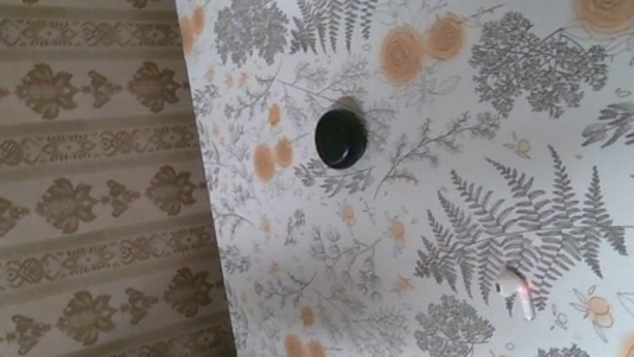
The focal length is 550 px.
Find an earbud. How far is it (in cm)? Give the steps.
Position in the image: (509, 282)
Edge pixels: (500, 275), (533, 306)
Span in pixels = √((533 - 500)² + (306 - 275)²) = 45 px
True span ≈ 2.7 cm
Depth = focal length × true span / span in pixels = 550 × 2.7 / 45 = 33.0 cm
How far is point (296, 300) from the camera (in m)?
0.562
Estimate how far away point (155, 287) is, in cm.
72.6
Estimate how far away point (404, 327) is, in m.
0.435
